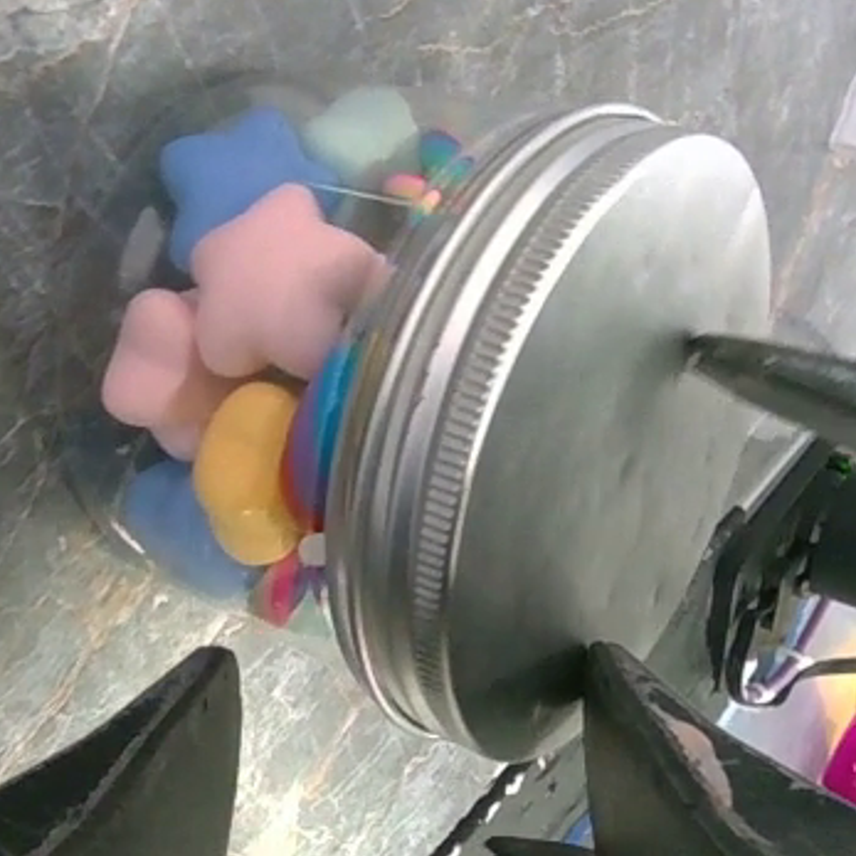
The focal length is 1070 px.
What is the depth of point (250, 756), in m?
0.20
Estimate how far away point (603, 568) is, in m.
0.14
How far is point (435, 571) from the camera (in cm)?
10.5
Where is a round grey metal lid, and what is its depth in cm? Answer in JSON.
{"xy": [588, 408], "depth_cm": 11.8}
